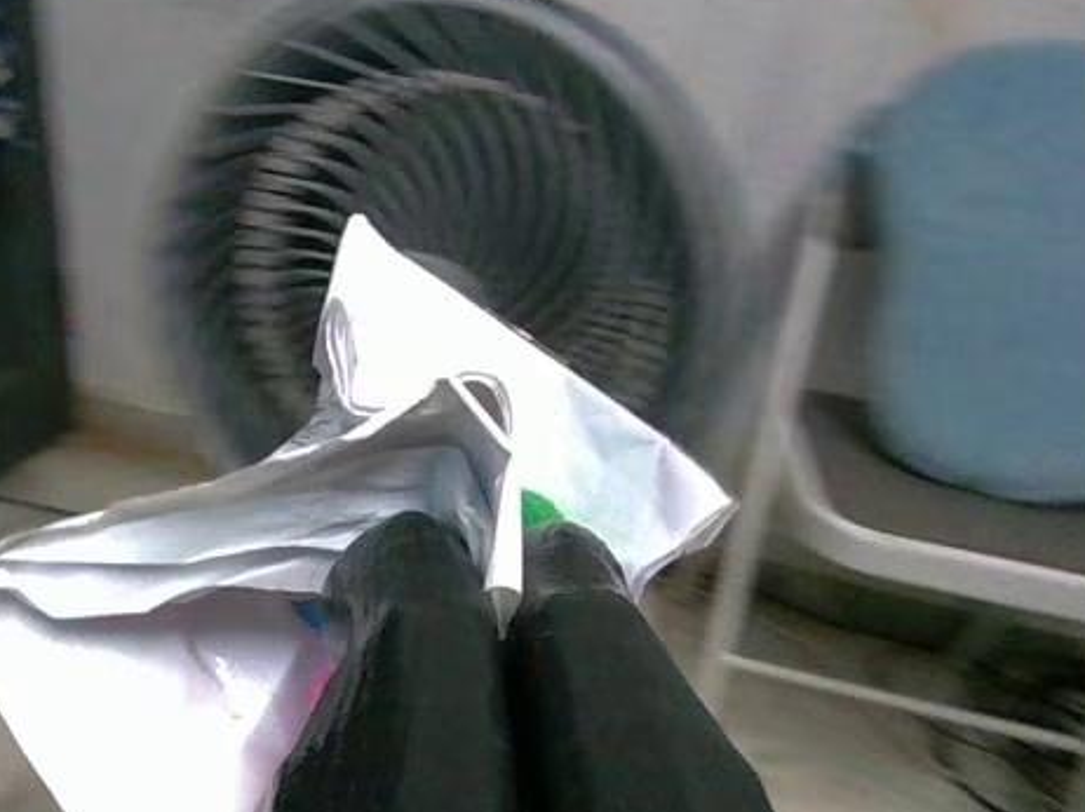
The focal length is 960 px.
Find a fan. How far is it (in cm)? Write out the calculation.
Position in the image: (463, 111)
Opposite edges: (166, 232), (725, 183)
Size in the image = √((725 − 166)² + (232 − 183)²) = 561 px
Actual size ≈ 22.9 cm
Depth = focal length × actual size / size in the image = 960 × 22.9 / 561 = 39.2 cm
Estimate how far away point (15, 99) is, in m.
1.064
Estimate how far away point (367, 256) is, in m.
0.139
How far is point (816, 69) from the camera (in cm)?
101.2
